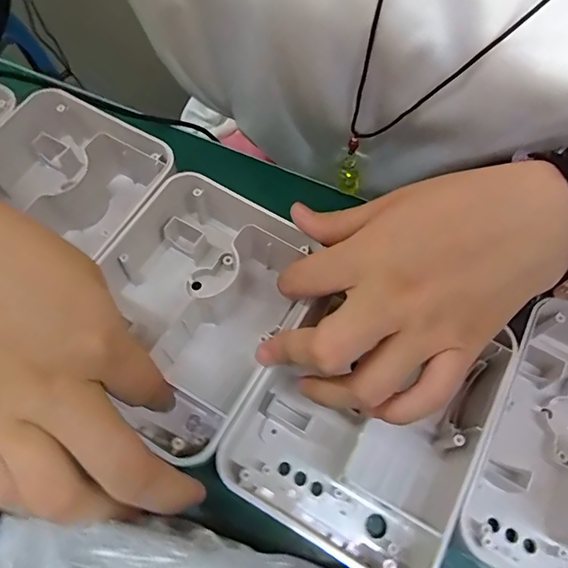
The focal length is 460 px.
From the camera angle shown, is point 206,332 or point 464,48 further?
point 206,332

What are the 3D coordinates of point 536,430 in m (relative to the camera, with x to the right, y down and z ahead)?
(0.129, 0.075, 0.236)

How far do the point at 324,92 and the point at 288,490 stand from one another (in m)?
0.197

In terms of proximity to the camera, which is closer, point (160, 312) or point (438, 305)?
point (438, 305)

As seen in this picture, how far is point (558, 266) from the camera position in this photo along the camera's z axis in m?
0.190

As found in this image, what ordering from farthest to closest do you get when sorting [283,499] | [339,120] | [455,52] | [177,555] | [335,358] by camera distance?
[339,120], [283,499], [455,52], [335,358], [177,555]

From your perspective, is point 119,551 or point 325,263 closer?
point 119,551

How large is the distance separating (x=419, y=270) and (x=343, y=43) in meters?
0.107

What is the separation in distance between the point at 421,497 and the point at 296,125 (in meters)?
0.204

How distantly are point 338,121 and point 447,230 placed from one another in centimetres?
9.6

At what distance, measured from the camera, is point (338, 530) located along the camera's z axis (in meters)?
0.216

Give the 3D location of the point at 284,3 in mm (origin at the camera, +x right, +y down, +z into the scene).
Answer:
(0, -118, 194)

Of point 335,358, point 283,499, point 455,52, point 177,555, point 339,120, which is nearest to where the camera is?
point 177,555

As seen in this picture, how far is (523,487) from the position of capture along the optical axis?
8.38 inches

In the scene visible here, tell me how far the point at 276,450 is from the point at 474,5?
213mm

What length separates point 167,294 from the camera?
10.28 inches

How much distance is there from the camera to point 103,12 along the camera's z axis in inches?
43.70

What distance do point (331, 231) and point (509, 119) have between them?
0.306ft

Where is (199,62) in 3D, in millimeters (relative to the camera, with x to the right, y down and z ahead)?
(-49, -128, 268)

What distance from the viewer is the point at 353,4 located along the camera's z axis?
0.629ft

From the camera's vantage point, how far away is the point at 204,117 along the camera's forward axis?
0.418m

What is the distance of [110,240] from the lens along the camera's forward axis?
23.3cm

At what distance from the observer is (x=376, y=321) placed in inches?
7.27
